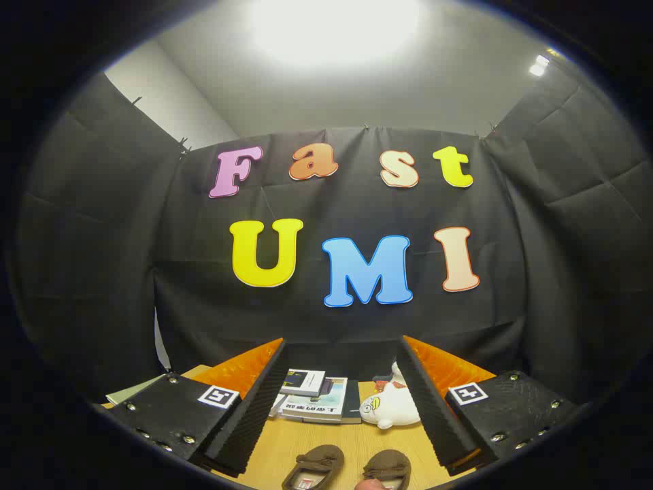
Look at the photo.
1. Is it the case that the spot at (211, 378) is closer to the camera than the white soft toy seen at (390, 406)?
yes
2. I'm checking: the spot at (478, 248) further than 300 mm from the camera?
yes
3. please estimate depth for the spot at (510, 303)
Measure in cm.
roughly 67.5 cm
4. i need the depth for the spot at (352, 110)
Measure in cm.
roughly 206.6 cm
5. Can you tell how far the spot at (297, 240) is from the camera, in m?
roughly 0.919 m
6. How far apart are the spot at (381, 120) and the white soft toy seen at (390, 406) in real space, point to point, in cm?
roughly 283.6 cm
